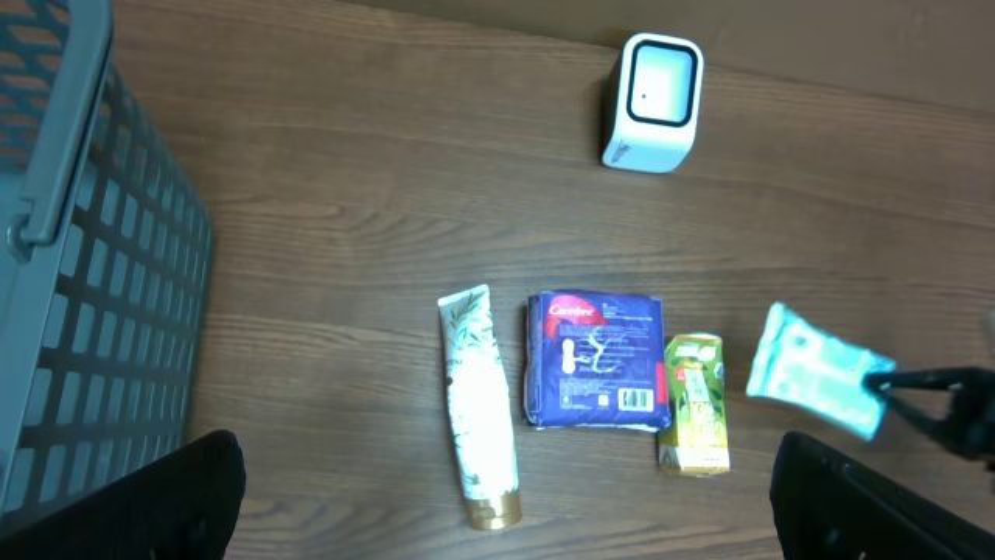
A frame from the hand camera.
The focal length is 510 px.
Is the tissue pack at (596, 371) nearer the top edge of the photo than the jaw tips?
Yes.

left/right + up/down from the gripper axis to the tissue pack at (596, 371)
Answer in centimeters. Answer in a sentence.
You'd move 8.6 centimetres right and 20.2 centimetres down.

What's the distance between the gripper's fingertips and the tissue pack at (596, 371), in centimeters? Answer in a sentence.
Distance is 37.6 centimetres.

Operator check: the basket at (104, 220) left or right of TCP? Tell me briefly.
The basket? left.

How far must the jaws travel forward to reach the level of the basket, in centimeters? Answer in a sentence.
I'd say 19.5 centimetres.

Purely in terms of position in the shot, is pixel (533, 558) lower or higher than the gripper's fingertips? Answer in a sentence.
In the shot, pixel (533, 558) appears lower than the gripper's fingertips.

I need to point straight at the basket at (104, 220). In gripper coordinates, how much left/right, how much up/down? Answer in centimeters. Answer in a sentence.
It's 22.2 centimetres left and 2.0 centimetres down.

